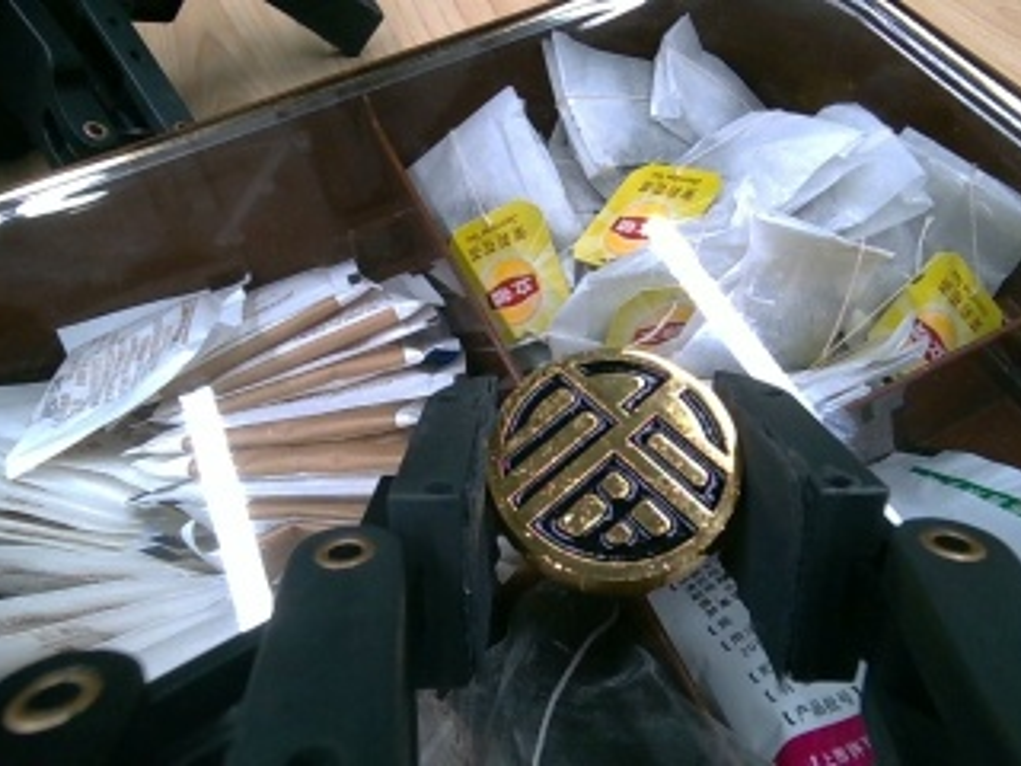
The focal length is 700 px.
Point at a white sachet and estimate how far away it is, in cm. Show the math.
Location: (486, 167)
Edge pixels: (444, 229), (551, 158)
Size in pixels = sqrt((551 - 444)^2 + (229 - 158)^2) = 128 px
Actual size ≈ 3.2 cm
Distance from the camera = focal length * actual size / size in pixels = 700 * 3.2 / 128 = 17.5 cm
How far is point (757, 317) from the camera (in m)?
0.145
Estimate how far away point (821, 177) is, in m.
0.154
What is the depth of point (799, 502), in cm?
7.2
